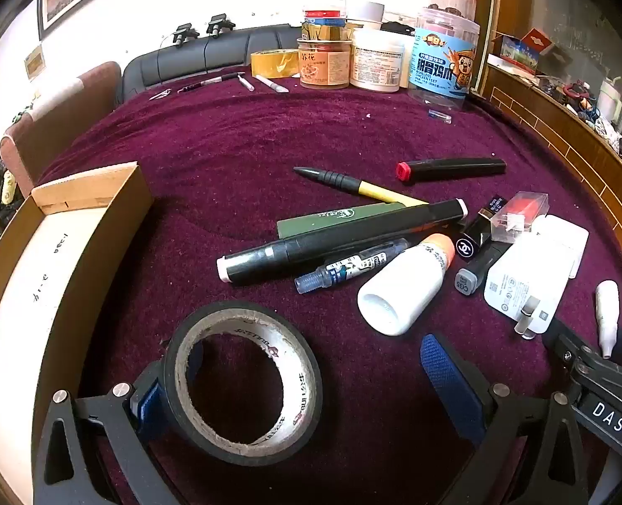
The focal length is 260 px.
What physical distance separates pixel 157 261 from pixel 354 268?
0.378 feet

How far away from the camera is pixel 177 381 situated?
0.066 meters

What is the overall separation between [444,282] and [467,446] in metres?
0.090

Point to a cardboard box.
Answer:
(50,246)

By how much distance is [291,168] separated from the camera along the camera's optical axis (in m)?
0.190

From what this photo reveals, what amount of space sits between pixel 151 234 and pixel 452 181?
0.236 m

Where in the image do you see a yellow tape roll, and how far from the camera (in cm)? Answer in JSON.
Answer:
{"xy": [275, 63], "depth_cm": 36.7}

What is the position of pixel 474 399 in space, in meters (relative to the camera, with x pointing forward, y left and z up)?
(0.059, -0.052, -0.046)

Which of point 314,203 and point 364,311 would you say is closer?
point 364,311

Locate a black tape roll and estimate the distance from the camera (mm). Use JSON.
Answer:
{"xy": [242, 380], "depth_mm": 98}

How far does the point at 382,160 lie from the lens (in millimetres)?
201

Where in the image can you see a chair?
(58, 121)

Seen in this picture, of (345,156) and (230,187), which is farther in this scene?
(345,156)

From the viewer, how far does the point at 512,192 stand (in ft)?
0.617

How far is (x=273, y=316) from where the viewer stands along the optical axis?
0.094 metres

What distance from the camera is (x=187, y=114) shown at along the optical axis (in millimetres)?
286

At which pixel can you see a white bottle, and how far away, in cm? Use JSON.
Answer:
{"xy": [404, 283], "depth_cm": 9.9}

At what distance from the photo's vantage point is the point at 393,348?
0.107 metres

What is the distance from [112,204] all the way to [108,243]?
0.024m

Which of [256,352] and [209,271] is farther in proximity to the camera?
[209,271]

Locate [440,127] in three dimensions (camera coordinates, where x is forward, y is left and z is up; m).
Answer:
(0.260, -0.160, 0.156)

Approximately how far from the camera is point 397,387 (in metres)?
0.096
